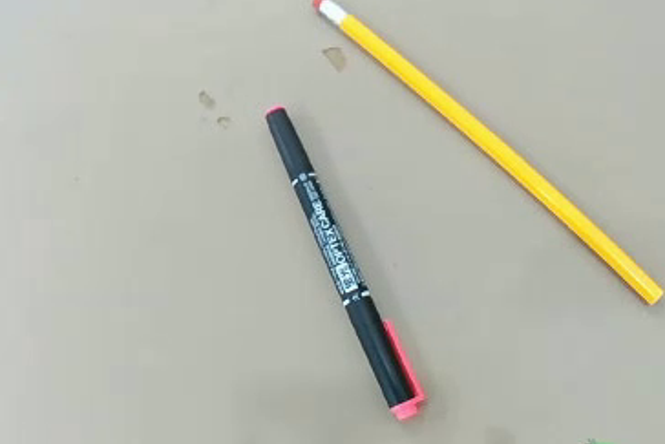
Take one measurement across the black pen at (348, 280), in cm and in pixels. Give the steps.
True size: about 13.2 cm
Endpoints: (268, 114), (413, 416)
Apparent size = sqrt((413 - 268)^2 + (416 - 114)^2) = 335 px
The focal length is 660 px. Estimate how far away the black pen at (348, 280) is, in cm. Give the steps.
Depth = focal length * true size / apparent size = 660 * 13.2 / 335 = 26.0 cm
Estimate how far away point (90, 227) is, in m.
0.277
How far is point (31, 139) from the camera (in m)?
0.288
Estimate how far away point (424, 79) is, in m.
0.255
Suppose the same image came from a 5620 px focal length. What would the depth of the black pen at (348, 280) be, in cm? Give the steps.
Depth = focal length * true size / apparent size = 5620 * 13.2 / 335 = 221.4 cm
